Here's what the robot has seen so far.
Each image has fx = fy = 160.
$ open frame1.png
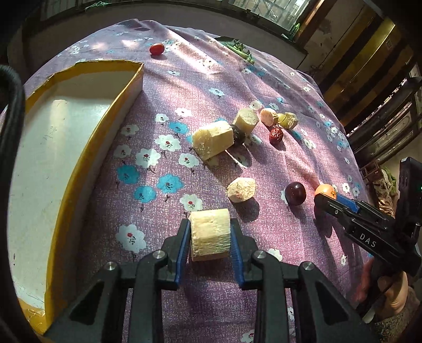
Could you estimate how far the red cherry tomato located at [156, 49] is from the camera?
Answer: about 23.9 cm
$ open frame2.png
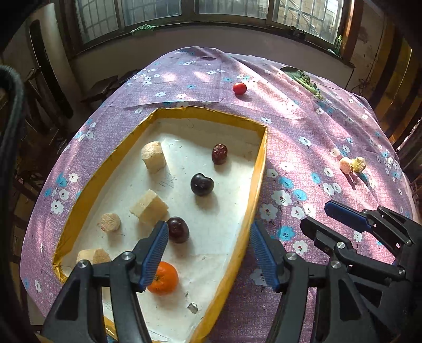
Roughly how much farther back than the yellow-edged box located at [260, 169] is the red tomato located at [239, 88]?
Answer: about 13.4 cm
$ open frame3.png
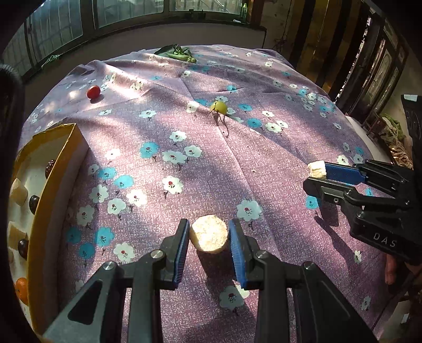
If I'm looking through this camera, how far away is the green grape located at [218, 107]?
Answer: about 20.4 cm
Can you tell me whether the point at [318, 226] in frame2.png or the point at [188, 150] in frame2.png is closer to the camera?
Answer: the point at [318, 226] in frame2.png
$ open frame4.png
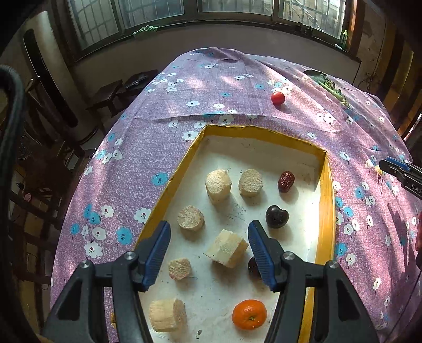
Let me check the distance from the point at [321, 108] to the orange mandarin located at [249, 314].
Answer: about 38.2 cm
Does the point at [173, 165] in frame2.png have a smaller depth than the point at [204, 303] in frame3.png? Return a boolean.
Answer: false
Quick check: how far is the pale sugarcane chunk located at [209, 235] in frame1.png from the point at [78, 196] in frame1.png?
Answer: about 9.4 cm
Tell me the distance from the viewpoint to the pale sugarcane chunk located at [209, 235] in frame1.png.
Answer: about 10.1 cm
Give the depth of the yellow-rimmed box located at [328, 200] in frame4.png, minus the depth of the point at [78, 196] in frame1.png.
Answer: 6.7 cm
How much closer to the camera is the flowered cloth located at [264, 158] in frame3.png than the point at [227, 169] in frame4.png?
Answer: 4.5 cm
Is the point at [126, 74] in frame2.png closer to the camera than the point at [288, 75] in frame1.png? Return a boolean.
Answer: false
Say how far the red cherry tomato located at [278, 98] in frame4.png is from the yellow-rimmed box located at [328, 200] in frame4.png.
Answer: about 23.7 cm
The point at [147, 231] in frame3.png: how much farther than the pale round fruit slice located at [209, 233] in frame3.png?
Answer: about 2.4 cm
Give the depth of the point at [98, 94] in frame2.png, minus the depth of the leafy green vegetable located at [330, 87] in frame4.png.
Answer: 61.9 cm
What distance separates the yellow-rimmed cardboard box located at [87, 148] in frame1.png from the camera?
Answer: about 8.8 cm
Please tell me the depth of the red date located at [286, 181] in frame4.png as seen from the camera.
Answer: about 19.3 cm
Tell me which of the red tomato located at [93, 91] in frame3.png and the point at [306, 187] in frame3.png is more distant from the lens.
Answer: the red tomato located at [93, 91] in frame3.png
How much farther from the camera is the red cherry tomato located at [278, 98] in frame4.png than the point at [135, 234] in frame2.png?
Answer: 11.1 cm
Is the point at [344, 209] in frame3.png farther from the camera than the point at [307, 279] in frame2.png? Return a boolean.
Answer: true
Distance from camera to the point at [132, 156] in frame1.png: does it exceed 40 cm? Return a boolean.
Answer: false
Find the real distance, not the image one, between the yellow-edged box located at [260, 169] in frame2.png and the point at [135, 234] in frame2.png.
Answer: about 16.5 cm
